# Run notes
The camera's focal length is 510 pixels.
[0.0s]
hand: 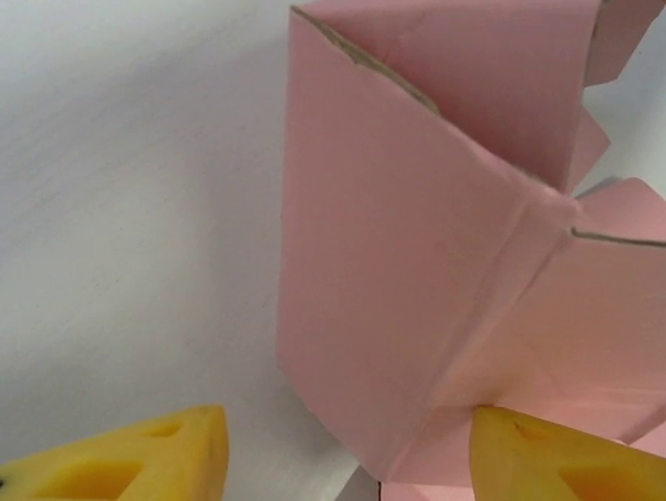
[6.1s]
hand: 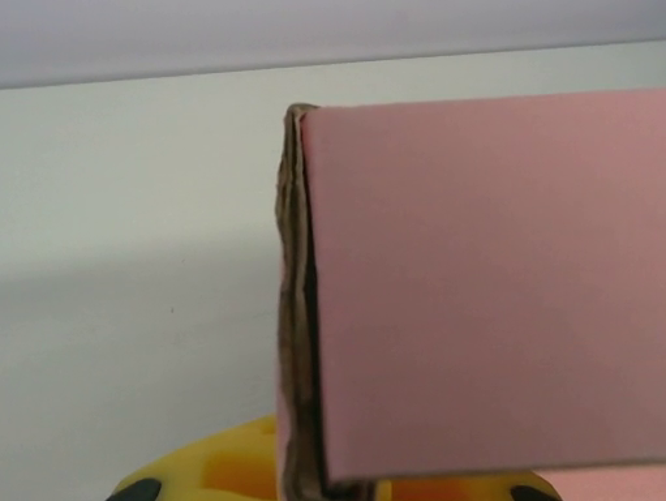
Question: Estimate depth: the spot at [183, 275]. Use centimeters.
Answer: I'd estimate 30.8 centimeters.

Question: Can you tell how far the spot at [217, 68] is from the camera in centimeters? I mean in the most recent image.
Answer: Its depth is about 49.3 centimeters.

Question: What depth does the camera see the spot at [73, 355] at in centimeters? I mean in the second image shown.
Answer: It's 26.5 centimeters away.

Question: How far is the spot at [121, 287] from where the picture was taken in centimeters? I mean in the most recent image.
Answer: About 29.7 centimeters from the camera.

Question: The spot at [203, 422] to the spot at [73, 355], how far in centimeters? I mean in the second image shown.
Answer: roughly 7.9 centimeters

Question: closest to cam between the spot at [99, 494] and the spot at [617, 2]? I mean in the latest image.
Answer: The spot at [99, 494] is in front.

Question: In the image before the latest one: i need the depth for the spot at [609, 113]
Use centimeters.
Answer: The camera is 25.6 centimeters from the spot at [609, 113].

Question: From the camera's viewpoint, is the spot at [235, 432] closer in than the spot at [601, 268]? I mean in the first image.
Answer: No

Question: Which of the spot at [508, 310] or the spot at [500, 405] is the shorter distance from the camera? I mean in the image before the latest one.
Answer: The nearer one is the spot at [508, 310].

